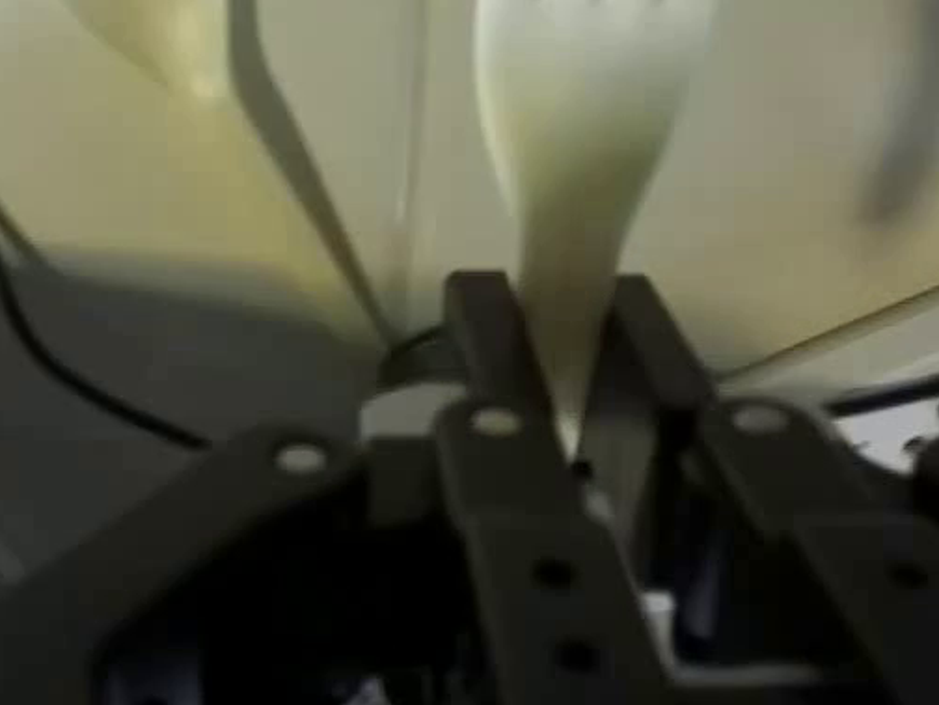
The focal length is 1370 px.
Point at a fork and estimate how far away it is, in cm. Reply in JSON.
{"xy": [589, 17], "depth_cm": 16.2}
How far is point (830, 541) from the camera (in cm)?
10.2
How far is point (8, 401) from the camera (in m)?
0.363
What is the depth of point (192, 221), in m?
0.323
